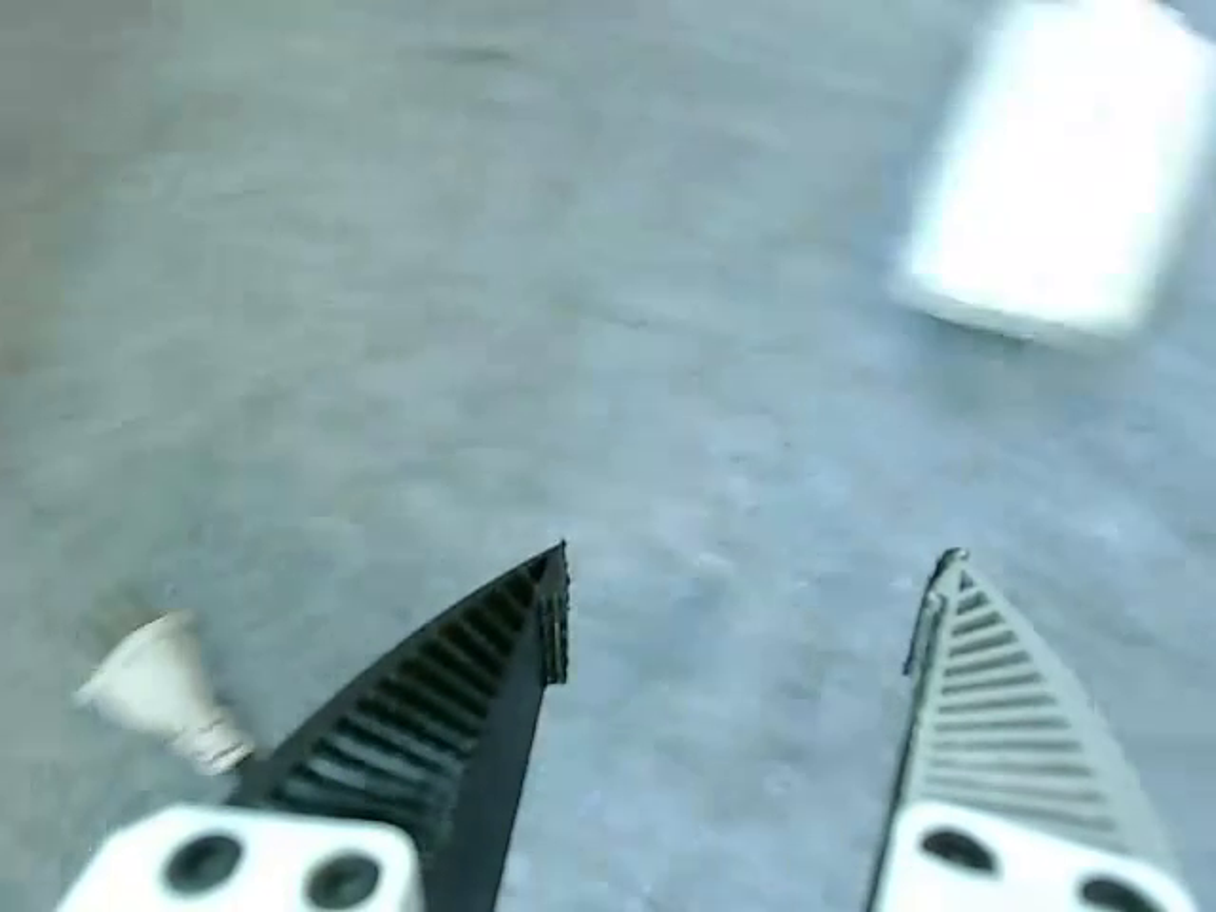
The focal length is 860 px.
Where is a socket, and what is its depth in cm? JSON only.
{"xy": [1057, 164], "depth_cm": 13.3}
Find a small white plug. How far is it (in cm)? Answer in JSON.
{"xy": [160, 683], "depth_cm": 21.0}
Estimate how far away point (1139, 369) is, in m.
0.151
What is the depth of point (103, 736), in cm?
21.7
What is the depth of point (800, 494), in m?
0.168
